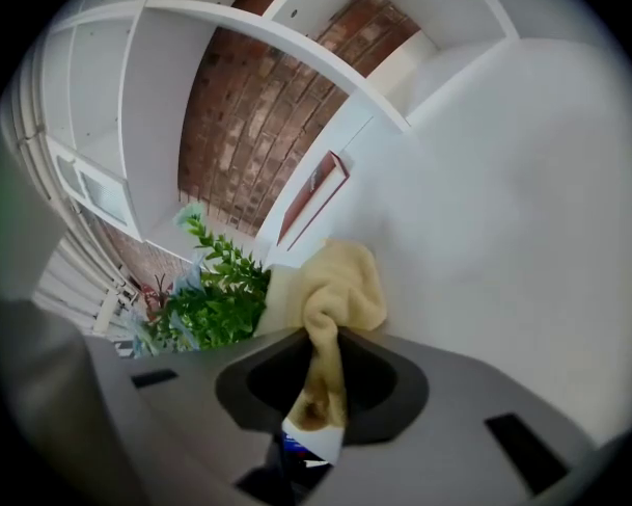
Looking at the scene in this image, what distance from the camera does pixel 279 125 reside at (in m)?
0.425

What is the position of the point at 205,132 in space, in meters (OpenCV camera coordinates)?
(-0.410, -0.440, 0.428)

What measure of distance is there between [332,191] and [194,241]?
24.10 inches

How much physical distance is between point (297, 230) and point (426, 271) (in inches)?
12.40

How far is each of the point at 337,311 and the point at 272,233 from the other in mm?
649

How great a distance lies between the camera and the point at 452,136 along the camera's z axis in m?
0.108

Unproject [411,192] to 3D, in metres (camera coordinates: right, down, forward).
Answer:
(0.098, -0.063, 0.141)

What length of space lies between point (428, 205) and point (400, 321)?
10.3 cm

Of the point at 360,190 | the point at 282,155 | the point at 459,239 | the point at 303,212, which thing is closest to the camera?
the point at 459,239

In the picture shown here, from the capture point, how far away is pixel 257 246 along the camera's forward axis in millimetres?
750

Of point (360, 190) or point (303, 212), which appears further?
point (303, 212)

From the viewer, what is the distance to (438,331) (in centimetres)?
7.8

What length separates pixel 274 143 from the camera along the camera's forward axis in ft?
1.556

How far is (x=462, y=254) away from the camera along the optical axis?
8.2 cm

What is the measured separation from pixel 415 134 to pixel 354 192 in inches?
5.01

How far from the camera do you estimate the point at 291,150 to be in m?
0.490

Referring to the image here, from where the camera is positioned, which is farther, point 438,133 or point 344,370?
point 438,133

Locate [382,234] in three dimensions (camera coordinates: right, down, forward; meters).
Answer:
(0.070, -0.020, 0.157)

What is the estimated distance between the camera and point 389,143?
0.207 metres

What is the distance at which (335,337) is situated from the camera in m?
0.095

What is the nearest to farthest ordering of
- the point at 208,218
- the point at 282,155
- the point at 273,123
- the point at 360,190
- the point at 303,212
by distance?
the point at 360,190 < the point at 303,212 < the point at 273,123 < the point at 282,155 < the point at 208,218

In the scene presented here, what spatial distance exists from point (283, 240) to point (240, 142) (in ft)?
1.364

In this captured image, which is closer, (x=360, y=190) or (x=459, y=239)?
(x=459, y=239)
